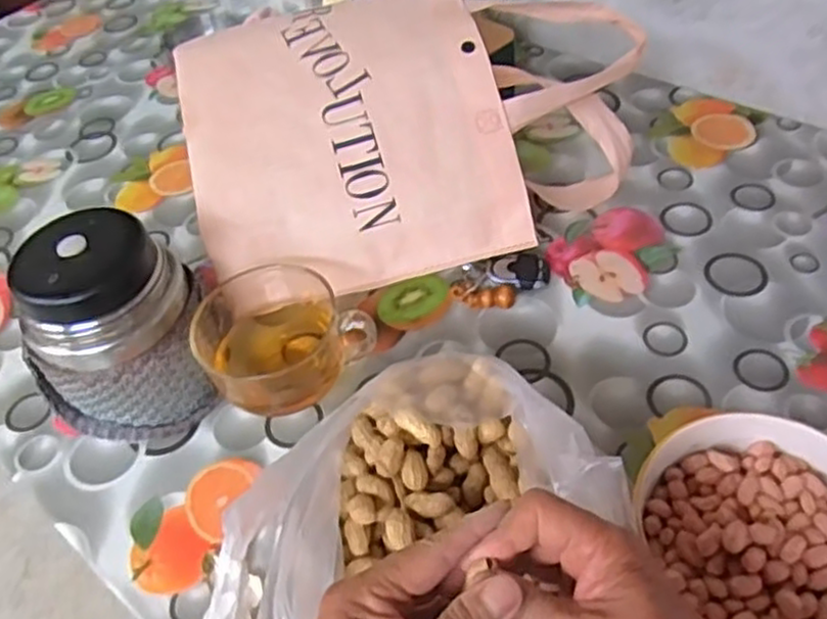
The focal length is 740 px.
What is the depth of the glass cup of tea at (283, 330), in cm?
56.3
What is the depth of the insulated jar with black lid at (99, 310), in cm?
53.3
